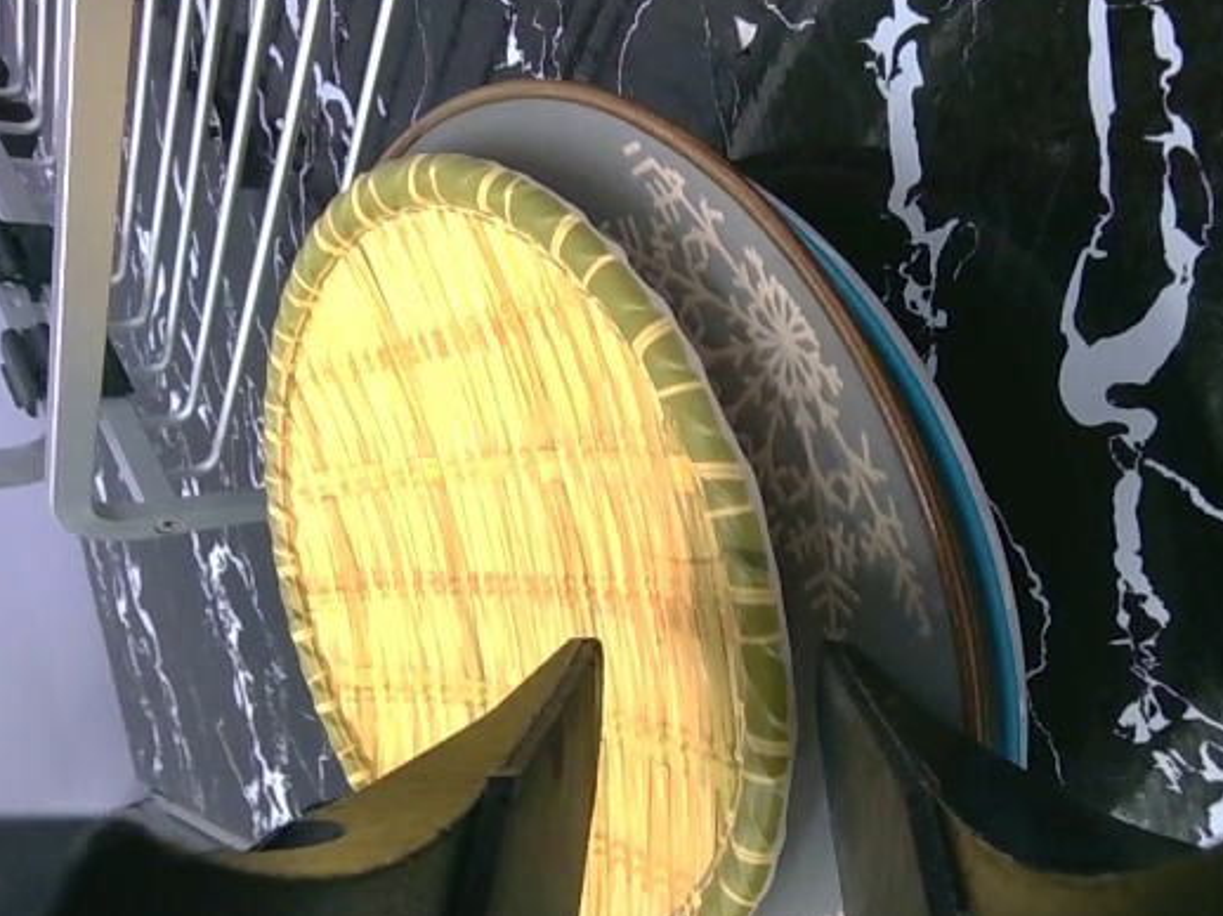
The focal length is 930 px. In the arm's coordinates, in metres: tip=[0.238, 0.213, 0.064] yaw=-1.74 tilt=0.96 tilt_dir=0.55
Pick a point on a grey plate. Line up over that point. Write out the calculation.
Grey plate: at (855, 499)
Going straight down, the gripper lands at: (724, 658)
Error right in the image ≈ 0.020 m
Error up in the image ≈ 0.028 m
Image right, in the arm's axes = (cos(yaw), sin(yaw)) = (cos(-1.74), sin(-1.74)) = (-0.168, -0.986)
Image up, in the arm's axes = (-sin(yaw), cos(yaw)) = (0.986, -0.168)
Move = error right * image right + error up * image up = 0.020 * (-0.168, -0.986) + 0.028 * (0.986, -0.168) = (0.024, -0.024) m
Target = tip + move = (0.238, 0.213) + (0.024, -0.024) = (0.262, 0.189) m
Length of the move = sqrt(0.024^2 + (-0.024)^2) = 0.034 m
Lined up before the move (within 0.02 m)? 0.034 >= 0.02, so no
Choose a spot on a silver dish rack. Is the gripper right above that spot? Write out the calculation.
Silver dish rack: at (100, 74)
Going straight down, the gripper lands at: (724, 658)
Error right in the image ≈ -0.118 m
Error up in the image ≈ 0.103 m
Image right, in the arm's axes = (cos(yaw), sin(yaw)) = (cos(-1.74), sin(-1.74)) = (-0.168, -0.986)
Image up, in the arm's axes = (-sin(yaw), cos(yaw)) = (0.986, -0.168)
Move = error right * image right + error up * image up = -0.118 * (-0.168, -0.986) + 0.103 * (0.986, -0.168) = (0.121, 0.099) m
Target = tip + move = (0.238, 0.213) + (0.121, 0.099) = (0.359, 0.312) m
Length of the move = sqrt(0.121^2 + 0.099^2) = 0.156 m
Lined up (within 0.02 m)? 0.156 >= 0.02, so no
